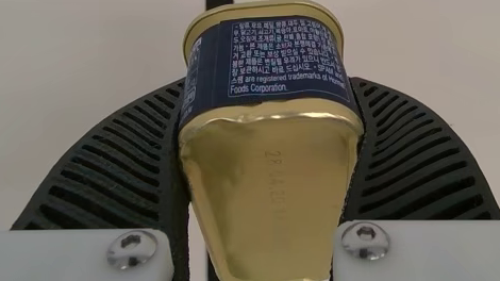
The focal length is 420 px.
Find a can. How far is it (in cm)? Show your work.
Position in the image: (271, 124)
Edge pixels: (180, 152), (359, 137)
Apparent size = √((359 - 180)² + (152 - 137)²) = 180 px
True size ≈ 4.1 cm
Distance from the camera = focal length · true size / apparent size = 420 · 4.1 / 180 = 9.6 cm
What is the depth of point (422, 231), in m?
0.064
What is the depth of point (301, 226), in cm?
11.2
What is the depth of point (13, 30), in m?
0.337
